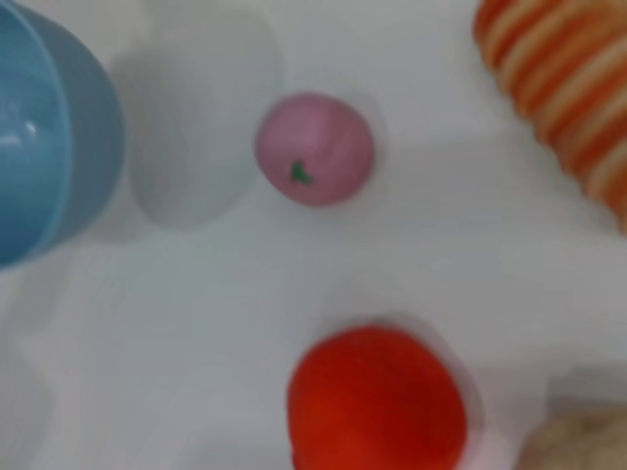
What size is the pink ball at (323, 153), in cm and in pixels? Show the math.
Actual size ≈ 6.3 cm
Opposite edges: (262, 123), (367, 176)
Size in the image = √((367 − 262)² + (176 − 123)²) = 118 px
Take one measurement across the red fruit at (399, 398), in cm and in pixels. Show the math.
Actual size ≈ 8.0 cm
Opposite edges: (288, 398), (460, 398)
Size in the image = 460 − 288 = 172 px
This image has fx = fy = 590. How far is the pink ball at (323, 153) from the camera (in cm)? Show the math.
Depth = focal length × actual size ÷ size in the image = 590 × 6.3 ÷ 118 = 31.5 cm
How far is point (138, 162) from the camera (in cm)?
45.0
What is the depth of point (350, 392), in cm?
25.2
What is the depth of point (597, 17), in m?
0.240
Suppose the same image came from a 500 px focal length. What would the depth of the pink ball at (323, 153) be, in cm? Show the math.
Depth = focal length × actual size ÷ size in the image = 500 × 6.3 ÷ 118 = 26.7 cm
